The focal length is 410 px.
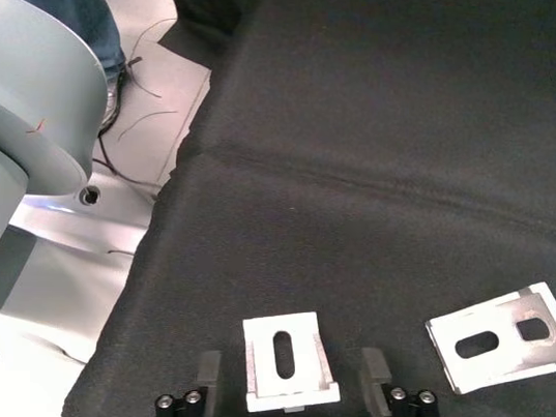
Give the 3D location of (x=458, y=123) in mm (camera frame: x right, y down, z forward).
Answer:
(106, -50, 245)

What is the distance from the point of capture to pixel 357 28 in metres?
0.27

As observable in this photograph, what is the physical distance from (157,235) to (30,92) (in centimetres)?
10.8

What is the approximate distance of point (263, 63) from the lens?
0.26m

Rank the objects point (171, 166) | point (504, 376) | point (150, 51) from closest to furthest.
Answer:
point (504, 376) < point (171, 166) < point (150, 51)

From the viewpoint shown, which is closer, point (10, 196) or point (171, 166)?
point (10, 196)

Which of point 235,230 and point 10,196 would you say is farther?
point 10,196

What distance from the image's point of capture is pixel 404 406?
0.13m

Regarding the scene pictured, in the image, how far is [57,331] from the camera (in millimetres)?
492

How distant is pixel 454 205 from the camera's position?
0.23m

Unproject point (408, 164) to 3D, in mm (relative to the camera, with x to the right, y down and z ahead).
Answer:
(73, -25, 234)

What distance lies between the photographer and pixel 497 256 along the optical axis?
8.45 inches

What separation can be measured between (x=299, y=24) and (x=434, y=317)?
198 millimetres

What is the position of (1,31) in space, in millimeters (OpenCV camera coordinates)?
(-149, -96, 216)

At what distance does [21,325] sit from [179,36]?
3.171 feet

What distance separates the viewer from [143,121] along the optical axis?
1.08 metres

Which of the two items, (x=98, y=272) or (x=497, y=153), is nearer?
(x=497, y=153)

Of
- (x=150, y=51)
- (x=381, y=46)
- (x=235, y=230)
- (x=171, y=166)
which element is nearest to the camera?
(x=235, y=230)

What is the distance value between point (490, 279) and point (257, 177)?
0.13 meters

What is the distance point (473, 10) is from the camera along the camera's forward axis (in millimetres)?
279

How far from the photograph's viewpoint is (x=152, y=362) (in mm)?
189

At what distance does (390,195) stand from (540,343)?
0.317 ft

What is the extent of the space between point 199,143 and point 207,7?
102.5 cm
